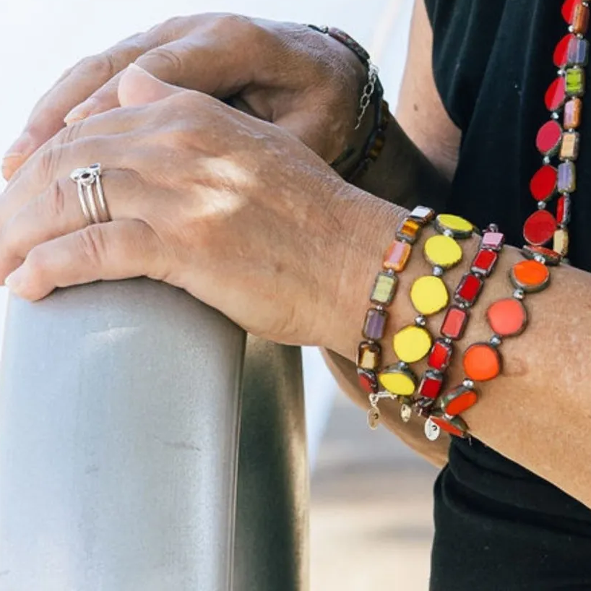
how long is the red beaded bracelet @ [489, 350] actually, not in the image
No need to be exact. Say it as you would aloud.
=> sixty-five millimetres
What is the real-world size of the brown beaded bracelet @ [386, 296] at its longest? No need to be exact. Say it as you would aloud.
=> sixty-six millimetres
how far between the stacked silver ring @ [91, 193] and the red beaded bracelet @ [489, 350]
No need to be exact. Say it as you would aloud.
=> one hundred twenty-eight millimetres
